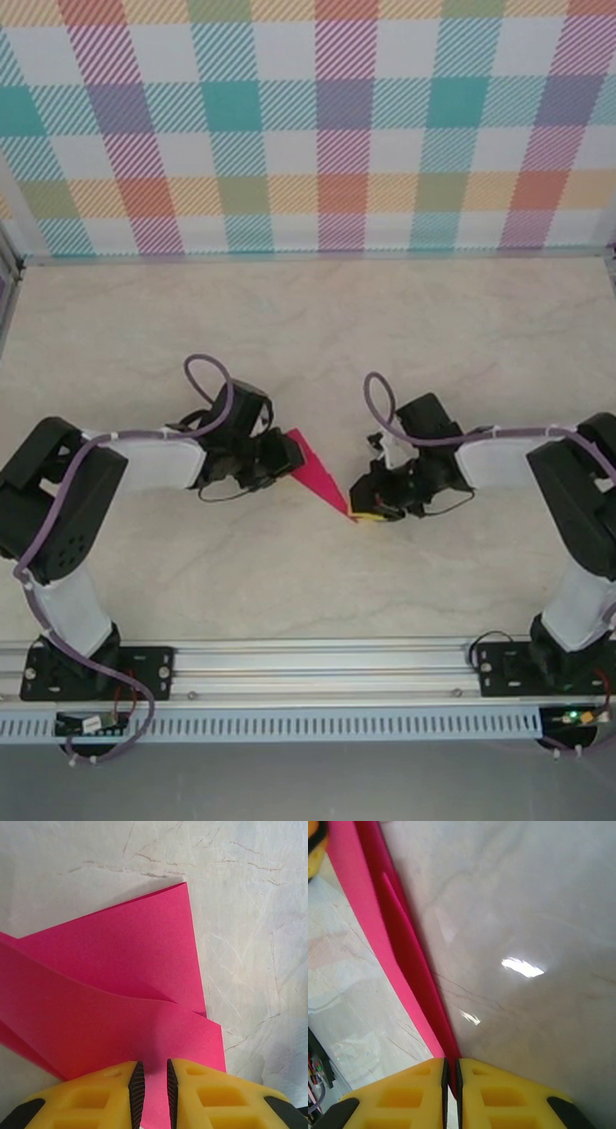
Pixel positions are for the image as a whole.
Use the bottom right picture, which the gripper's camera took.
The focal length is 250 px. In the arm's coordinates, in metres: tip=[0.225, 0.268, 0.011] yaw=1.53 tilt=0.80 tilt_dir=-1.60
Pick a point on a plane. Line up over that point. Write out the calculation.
Plane: pixel (407, 955)
Going straight down, the gripper lands at: (452, 1070)
Error right in the picture: about -0.021 m
Error up in the picture: about 0.040 m
Picture right, in the arm's axes = (cos(yaw), sin(yaw)) = (cos(1.53), sin(1.53)) = (0.041, 0.999)
Picture up, in the arm's axes = (-sin(yaw), cos(yaw)) = (-0.999, 0.041)
Move = error right * picture right + error up * picture up = -0.021 * (0.041, 0.999) + 0.040 * (-0.999, 0.041) = (-0.041, -0.019) m
Target = tip + move = (0.225, 0.268) + (-0.041, -0.019) = (0.184, 0.249) m
Length of the move = sqrt((-0.041)^2 + (-0.019)^2) = 0.045 m
Lined up to begin with (within 0.02 m)? 0.045 >= 0.02, so no
